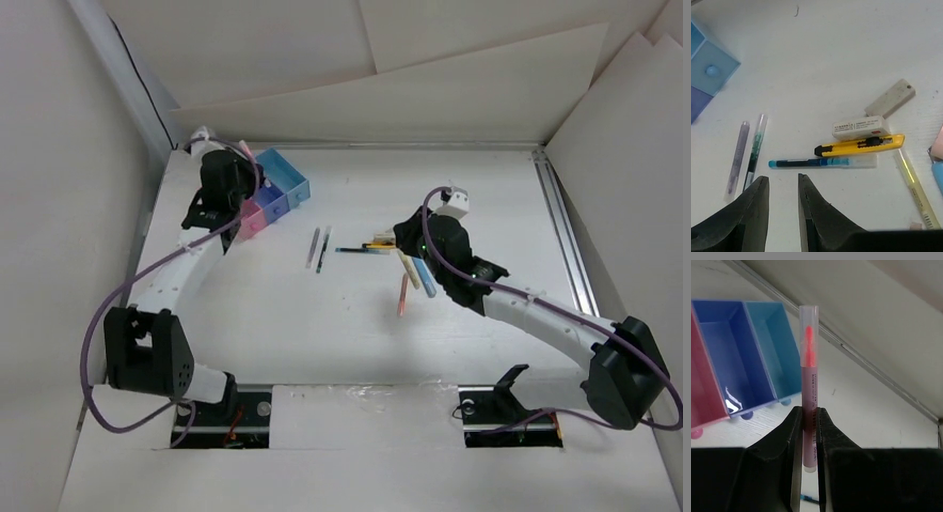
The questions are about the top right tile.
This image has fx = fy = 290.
> With the gripper opened to 0.4 inches, will the white eraser located at (858, 127) fit between the fingers? (yes/no)
no
> How long is the white eraser located at (858, 127) please, in inches?
I make the white eraser located at (858, 127) about 2.2 inches.
